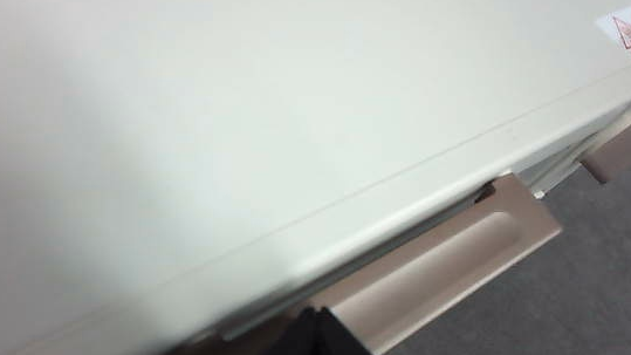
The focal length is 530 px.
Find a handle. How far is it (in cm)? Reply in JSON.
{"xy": [447, 266], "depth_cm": 15.9}
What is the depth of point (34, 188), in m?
0.118
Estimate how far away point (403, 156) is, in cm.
14.9
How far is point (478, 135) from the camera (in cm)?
16.0
